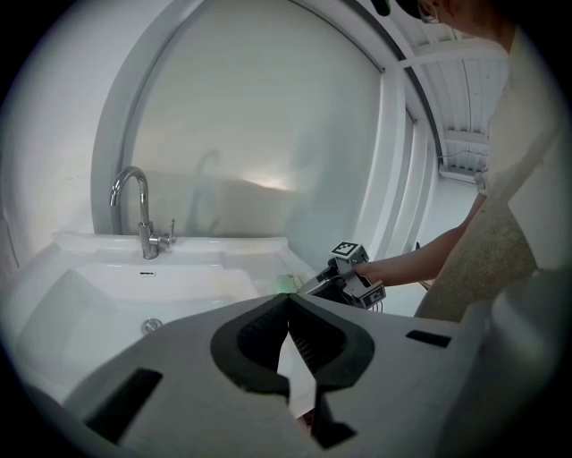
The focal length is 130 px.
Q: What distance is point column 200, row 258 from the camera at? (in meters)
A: 0.382 meters
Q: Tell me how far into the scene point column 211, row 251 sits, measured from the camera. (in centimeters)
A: 43.4 centimeters
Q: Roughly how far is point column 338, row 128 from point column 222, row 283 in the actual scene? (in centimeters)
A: 100.9 centimeters
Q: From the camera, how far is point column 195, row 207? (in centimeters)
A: 50.1 centimeters
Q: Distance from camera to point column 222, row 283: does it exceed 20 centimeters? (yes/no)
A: yes
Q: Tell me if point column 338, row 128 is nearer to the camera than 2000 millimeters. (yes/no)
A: yes
